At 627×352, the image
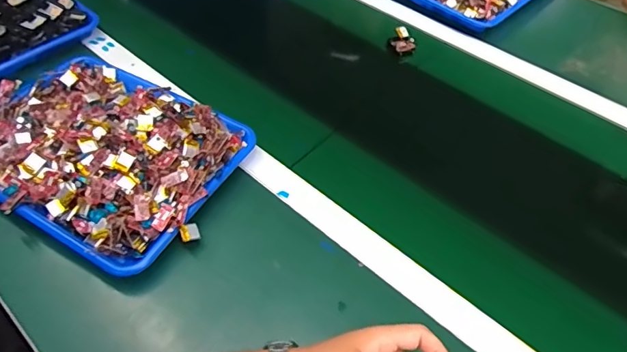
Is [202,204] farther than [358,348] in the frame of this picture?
Yes

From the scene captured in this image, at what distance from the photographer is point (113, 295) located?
1.599ft

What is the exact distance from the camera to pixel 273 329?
0.474m

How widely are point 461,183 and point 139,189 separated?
1056mm

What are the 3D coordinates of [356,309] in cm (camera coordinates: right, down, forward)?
(4.4, 13.8, 49.0)

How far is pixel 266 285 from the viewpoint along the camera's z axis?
0.498m

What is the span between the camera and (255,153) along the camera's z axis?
0.606m

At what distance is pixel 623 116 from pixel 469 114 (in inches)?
22.91

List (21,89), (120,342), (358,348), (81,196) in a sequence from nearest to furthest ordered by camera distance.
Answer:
(358,348)
(120,342)
(81,196)
(21,89)

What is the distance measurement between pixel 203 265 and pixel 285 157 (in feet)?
2.727

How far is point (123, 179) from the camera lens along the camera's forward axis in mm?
528

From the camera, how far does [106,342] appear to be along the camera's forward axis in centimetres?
45.5

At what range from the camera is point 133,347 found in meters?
0.450

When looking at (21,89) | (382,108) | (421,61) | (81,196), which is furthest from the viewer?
(382,108)

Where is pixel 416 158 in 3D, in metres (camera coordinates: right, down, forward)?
(0.295, -0.050, 1.371)

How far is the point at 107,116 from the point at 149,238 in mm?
191

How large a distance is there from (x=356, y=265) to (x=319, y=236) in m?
0.054

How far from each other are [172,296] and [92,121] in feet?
0.813

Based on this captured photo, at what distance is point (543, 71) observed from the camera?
78.1cm

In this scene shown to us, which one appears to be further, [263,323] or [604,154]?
[604,154]

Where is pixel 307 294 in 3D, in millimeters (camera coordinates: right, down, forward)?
(-6, 125, 497)

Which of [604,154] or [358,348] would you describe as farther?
[604,154]

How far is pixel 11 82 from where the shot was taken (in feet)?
2.021
